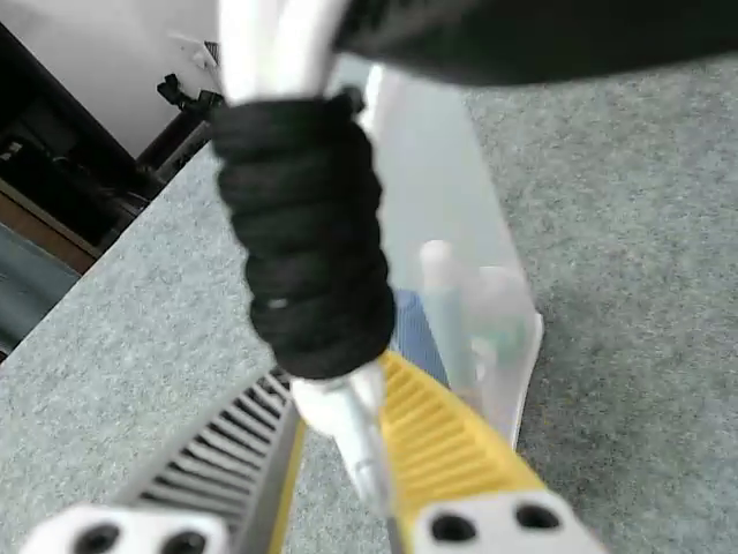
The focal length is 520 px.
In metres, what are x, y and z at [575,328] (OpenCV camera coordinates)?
(0.123, 0.032, 0.295)

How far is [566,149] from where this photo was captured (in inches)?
14.47

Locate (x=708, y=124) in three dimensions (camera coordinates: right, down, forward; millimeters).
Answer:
(227, -94, 337)

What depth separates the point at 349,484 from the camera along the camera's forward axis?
292mm

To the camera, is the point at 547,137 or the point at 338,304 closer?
the point at 338,304

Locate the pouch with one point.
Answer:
(444, 173)

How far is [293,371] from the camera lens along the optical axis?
0.288 feet

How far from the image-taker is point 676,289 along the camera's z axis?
0.287m

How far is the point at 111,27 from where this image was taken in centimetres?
146.5

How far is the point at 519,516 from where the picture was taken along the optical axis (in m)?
0.076

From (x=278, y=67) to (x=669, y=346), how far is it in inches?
10.61

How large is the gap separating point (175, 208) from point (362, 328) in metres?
0.448

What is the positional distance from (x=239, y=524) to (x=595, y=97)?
0.398 m

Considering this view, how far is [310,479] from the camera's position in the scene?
0.988ft

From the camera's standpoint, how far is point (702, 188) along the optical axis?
0.314 meters

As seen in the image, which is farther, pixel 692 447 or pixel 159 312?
pixel 159 312

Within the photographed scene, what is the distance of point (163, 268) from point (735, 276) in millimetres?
407

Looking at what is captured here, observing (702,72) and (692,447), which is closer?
(692,447)
